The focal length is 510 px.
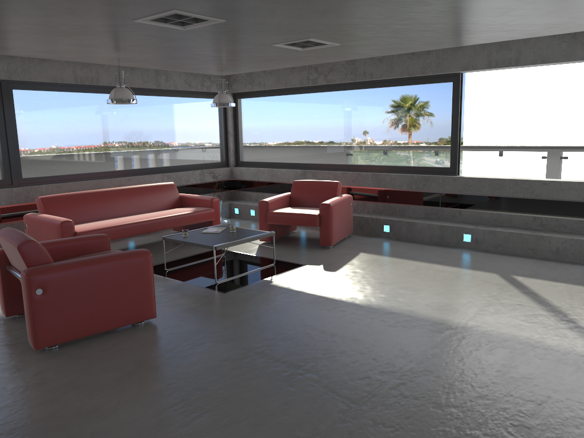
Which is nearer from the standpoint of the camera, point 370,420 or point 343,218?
point 370,420

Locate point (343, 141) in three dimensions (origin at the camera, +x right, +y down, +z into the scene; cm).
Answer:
(89, -136, 883)

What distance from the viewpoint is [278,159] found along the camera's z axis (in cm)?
983

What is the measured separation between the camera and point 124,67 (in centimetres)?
833

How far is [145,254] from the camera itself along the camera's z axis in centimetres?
443

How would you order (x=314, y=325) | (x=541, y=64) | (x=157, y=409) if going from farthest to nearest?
(x=541, y=64)
(x=314, y=325)
(x=157, y=409)

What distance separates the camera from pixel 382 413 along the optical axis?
3029 millimetres

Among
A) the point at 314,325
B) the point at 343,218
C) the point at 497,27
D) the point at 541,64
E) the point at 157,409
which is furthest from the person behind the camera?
the point at 343,218

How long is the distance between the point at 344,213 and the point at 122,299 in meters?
4.06

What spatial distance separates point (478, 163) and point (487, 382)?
23.0ft

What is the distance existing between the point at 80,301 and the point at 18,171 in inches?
162

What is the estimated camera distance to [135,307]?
4410 millimetres

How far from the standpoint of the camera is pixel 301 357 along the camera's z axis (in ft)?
12.5

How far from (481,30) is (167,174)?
5938 millimetres

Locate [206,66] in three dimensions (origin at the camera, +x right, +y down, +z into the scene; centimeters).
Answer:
(-125, -224, 744)

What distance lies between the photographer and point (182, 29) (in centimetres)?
474

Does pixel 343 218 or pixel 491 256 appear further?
pixel 343 218

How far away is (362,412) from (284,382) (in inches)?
23.9

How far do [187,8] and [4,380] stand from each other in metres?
3.05

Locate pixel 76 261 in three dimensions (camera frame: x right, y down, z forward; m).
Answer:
(-1.75, 0.34, 4.10)

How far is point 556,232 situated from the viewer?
21.7 feet

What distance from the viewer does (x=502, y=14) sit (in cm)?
441

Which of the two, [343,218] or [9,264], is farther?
[343,218]
